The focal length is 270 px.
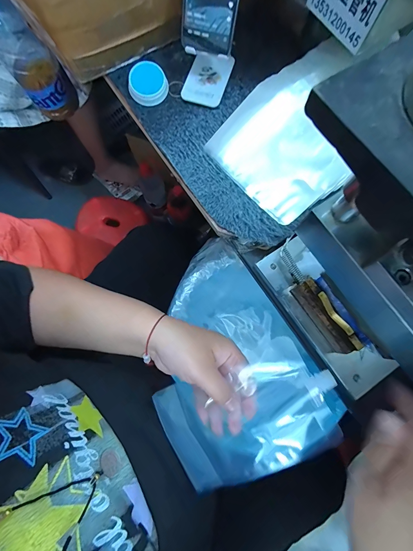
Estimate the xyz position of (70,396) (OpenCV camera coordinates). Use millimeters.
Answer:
(-147, 131, 288)

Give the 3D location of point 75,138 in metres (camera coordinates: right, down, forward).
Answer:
(-0.474, -0.498, 0.968)

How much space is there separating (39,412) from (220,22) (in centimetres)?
52.2

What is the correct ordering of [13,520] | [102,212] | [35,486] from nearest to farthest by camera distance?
[13,520]
[35,486]
[102,212]

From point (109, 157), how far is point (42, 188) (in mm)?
313

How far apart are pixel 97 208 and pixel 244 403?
898mm

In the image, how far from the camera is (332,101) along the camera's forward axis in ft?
0.382

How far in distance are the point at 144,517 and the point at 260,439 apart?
13.9 cm

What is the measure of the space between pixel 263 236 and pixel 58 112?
59.9 centimetres

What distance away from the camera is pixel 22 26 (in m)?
0.510

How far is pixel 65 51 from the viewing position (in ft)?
1.317

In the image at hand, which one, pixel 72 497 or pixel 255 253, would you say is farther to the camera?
pixel 255 253

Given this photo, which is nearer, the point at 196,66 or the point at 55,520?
the point at 55,520

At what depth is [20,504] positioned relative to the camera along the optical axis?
19.7 centimetres

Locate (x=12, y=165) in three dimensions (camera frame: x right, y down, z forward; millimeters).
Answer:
(-690, -392, 952)

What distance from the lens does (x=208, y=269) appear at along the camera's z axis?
0.539 metres

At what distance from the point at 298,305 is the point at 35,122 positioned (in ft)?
2.991

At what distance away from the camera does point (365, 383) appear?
0.350 m

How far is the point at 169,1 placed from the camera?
0.404m

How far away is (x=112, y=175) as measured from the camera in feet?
3.637

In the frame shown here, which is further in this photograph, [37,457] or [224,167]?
[224,167]

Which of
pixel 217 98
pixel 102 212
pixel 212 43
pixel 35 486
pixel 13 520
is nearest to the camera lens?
pixel 13 520

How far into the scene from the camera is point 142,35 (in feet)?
1.401
